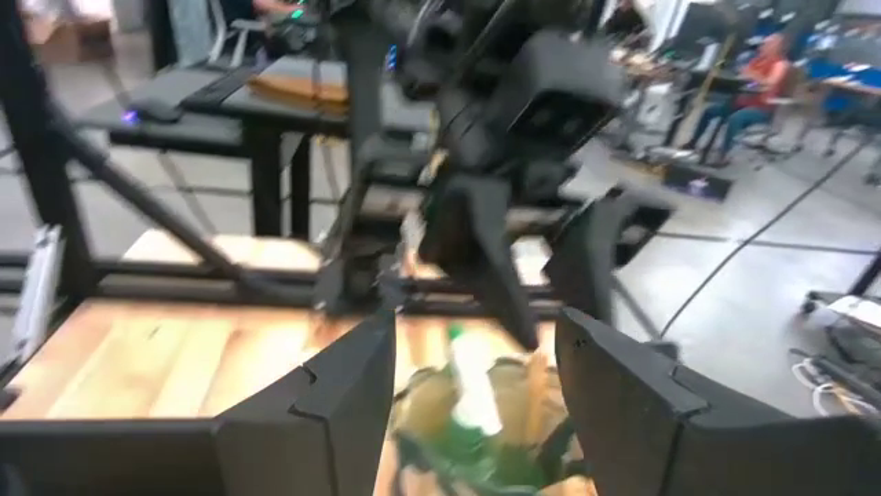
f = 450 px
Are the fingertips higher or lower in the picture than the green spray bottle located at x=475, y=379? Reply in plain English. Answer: The fingertips are higher in the picture.
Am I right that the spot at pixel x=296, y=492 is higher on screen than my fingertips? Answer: No.
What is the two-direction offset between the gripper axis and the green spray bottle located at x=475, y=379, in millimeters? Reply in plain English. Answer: The alignment correction needed for the green spray bottle located at x=475, y=379 in gripper coordinates is 20 millimeters to the right and 162 millimeters down.
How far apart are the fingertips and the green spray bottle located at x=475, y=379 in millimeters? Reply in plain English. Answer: Distance from the claw tips to the green spray bottle located at x=475, y=379 is estimated at 256 millimeters.
